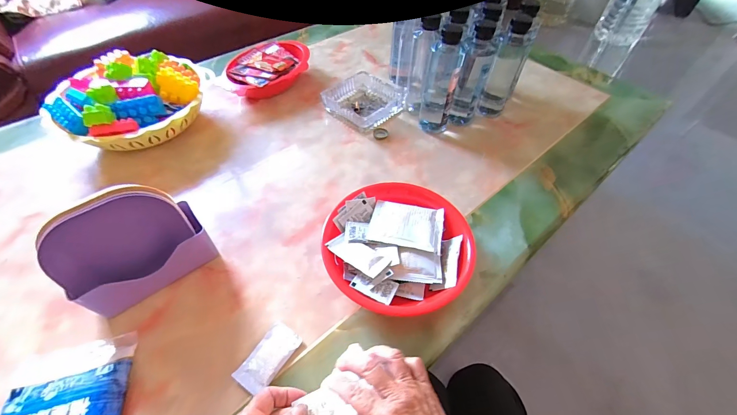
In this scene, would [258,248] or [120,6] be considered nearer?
[258,248]

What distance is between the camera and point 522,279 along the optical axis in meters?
0.93

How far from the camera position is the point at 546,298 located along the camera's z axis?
2.886ft

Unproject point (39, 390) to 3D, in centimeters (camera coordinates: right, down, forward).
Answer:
(-32.6, 18.2, 31.9)

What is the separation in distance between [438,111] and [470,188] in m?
0.18

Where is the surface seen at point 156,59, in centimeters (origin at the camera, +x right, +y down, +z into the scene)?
(-37.1, -25.8, 56.3)

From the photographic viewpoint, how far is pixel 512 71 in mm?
555

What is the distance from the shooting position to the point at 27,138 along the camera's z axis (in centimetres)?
56.0

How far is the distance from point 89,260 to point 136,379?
13.6 cm

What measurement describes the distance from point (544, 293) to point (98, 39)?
4.898 ft

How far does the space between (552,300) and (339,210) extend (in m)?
0.73

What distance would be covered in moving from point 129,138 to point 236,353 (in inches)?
14.37

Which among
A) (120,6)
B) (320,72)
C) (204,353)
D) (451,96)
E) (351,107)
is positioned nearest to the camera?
(204,353)

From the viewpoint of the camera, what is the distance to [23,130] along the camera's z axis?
578 mm

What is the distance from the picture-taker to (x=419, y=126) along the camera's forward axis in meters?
0.62

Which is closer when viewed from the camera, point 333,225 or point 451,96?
point 333,225

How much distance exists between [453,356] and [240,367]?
2.309 feet

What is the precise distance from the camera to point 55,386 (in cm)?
31.9

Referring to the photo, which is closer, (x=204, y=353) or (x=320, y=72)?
(x=204, y=353)

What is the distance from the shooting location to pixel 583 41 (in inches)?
75.39

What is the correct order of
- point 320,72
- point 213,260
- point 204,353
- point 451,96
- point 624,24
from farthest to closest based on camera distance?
point 624,24, point 320,72, point 451,96, point 213,260, point 204,353

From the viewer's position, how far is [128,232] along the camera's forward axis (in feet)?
1.20

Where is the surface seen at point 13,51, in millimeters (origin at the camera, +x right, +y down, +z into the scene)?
(-1002, -440, 908)
